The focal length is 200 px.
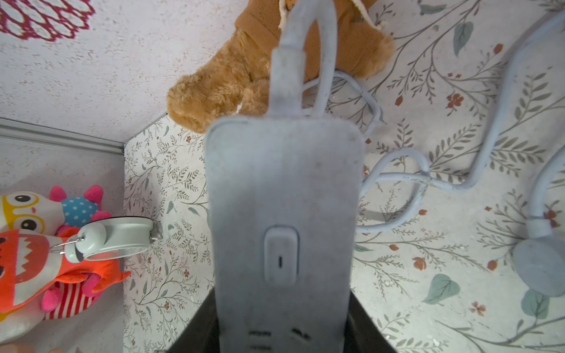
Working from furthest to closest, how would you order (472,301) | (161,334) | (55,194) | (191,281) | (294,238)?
(55,194)
(161,334)
(191,281)
(472,301)
(294,238)

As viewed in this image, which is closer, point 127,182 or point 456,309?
point 456,309

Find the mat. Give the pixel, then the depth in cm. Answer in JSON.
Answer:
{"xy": [171, 183], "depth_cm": 43.9}

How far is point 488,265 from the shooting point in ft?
0.582

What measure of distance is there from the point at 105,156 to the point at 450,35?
0.807 meters

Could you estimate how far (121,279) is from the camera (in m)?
0.434

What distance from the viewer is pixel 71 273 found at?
1.277 feet

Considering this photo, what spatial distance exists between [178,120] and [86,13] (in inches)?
8.72

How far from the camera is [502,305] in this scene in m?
0.171

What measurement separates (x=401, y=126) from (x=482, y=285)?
15.4 centimetres

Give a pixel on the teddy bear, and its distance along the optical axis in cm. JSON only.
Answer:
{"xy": [219, 88], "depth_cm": 25.5}

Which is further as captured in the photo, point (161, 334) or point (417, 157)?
point (161, 334)

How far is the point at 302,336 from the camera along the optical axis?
64 mm

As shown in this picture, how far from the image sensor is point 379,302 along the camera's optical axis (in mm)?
217

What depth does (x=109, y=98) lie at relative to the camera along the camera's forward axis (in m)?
0.430

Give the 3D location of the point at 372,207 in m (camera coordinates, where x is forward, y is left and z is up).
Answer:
(0.228, -0.103, -0.033)

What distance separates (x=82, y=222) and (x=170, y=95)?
1.561 ft

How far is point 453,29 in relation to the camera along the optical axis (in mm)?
202

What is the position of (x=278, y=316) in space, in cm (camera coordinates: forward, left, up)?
(6.6, 0.1, -4.3)
